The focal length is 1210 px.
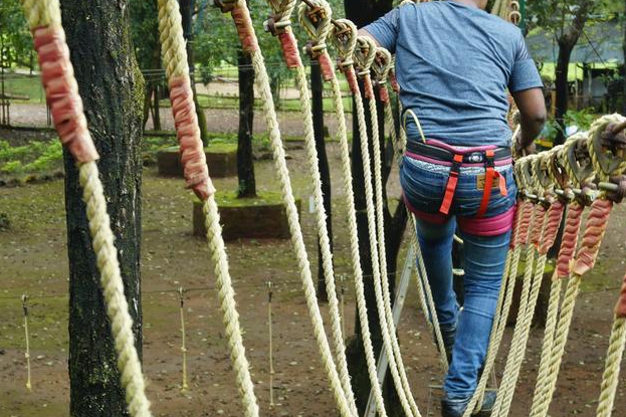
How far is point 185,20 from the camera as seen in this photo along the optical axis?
1342 centimetres

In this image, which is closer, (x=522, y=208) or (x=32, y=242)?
(x=522, y=208)

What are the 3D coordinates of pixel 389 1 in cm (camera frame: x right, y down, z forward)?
(61, -165, 958)

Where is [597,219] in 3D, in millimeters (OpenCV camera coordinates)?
(510, 20, 2146)

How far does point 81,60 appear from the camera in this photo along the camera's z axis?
3443 millimetres

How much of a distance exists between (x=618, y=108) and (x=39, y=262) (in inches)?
392

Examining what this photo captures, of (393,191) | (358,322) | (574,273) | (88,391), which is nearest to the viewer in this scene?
(574,273)

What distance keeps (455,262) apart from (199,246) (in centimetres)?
510

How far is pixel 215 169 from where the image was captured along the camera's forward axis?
16461mm

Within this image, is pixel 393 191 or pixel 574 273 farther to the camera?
pixel 393 191

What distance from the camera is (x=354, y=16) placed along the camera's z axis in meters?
9.32

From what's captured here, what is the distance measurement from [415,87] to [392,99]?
460 cm

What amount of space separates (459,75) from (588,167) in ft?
5.18

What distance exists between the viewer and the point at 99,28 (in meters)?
3.44

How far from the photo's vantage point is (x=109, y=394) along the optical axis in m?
3.55

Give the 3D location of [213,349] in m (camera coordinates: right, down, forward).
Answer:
(-0.79, 1.11, 9.62)

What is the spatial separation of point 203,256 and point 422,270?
26.6ft

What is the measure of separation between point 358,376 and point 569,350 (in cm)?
235

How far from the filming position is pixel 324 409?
8.47m

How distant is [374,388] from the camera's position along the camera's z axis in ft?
12.1

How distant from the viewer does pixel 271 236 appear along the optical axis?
13.1 m

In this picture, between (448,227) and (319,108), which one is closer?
(448,227)

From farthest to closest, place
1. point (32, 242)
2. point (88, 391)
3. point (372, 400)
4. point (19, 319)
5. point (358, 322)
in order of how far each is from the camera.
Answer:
point (32, 242) > point (19, 319) > point (358, 322) > point (372, 400) > point (88, 391)
